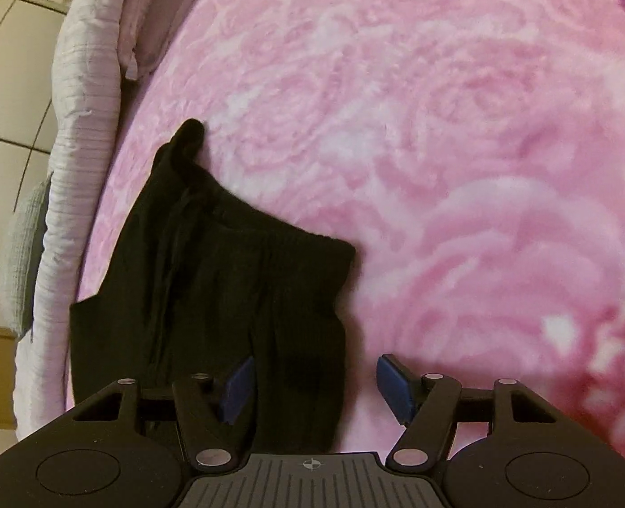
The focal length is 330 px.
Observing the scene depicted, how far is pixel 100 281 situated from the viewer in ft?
1.666

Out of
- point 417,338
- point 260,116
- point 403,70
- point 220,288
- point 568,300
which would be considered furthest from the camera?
point 260,116

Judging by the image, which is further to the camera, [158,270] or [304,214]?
[158,270]

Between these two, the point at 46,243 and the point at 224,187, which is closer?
the point at 224,187

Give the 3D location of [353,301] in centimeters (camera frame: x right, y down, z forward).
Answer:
(2.3, 2.6, 18.7)

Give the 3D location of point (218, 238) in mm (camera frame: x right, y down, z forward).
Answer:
(-77, -13, 269)

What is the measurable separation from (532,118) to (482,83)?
0.122 ft

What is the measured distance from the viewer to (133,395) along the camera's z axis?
2.89 inches

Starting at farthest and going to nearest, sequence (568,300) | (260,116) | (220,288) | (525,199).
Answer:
(260,116), (220,288), (525,199), (568,300)

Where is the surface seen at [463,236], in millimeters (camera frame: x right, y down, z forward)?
(72, -9, 149)

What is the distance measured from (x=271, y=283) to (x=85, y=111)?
589 millimetres

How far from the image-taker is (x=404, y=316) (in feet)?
0.540

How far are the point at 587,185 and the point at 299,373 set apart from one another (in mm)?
174

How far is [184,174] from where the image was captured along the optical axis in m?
0.323

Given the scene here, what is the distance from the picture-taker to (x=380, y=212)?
185 mm

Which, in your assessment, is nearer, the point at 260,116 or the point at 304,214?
the point at 304,214

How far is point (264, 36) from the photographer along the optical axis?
325 millimetres

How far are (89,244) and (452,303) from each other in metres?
0.696

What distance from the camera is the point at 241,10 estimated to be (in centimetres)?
39.0

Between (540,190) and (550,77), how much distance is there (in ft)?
0.226

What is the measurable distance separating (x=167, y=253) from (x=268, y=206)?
0.134 meters

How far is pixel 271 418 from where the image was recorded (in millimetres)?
176

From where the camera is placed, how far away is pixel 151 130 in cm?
48.2
